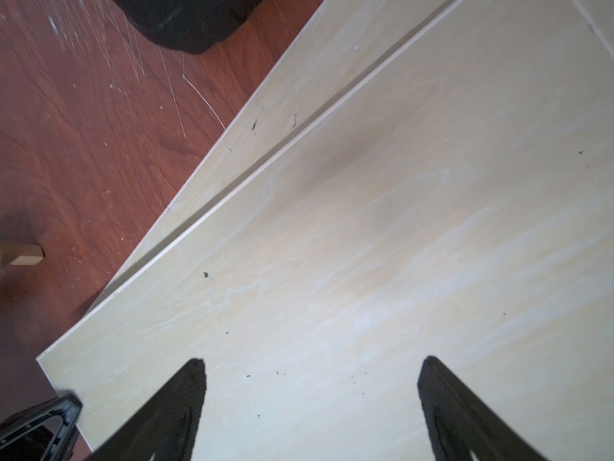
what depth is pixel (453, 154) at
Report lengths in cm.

16 centimeters.

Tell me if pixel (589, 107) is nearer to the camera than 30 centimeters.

Yes.

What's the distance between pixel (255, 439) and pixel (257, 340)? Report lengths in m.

0.09 meters.

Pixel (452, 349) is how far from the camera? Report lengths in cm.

18 centimeters.

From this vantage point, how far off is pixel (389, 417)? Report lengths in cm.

20 centimeters.

